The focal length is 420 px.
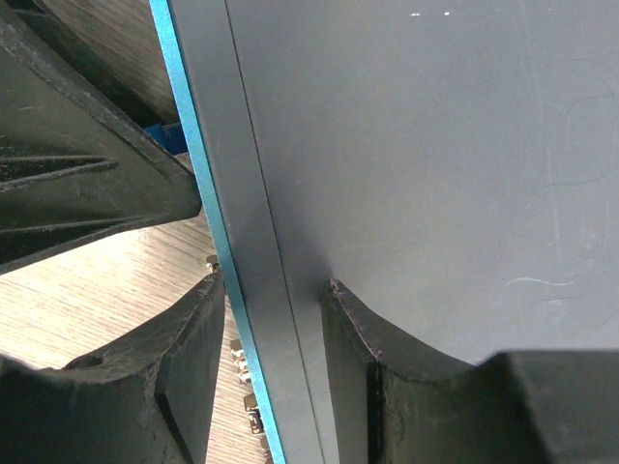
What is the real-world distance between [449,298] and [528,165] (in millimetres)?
57

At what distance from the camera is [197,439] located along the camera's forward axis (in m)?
0.099

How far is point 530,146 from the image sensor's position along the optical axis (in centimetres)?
15.6

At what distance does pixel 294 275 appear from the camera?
14.6 cm

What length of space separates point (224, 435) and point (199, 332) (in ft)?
0.460

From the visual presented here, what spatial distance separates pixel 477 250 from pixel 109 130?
0.441ft

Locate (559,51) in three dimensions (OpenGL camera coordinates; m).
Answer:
(0.084, 0.061, -0.146)

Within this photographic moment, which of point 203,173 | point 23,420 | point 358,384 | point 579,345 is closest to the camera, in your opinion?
point 23,420

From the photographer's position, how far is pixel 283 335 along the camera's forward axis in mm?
153

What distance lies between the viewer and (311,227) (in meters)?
0.143

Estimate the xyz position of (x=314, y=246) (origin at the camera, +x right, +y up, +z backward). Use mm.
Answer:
(2, -5, -145)

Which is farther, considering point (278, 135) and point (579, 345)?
point (579, 345)

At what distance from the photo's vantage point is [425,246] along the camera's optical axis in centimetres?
15.7

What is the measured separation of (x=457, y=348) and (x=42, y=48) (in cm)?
17.4

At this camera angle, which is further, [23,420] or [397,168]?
[397,168]

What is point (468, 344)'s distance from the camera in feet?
0.586

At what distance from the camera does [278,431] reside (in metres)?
0.167
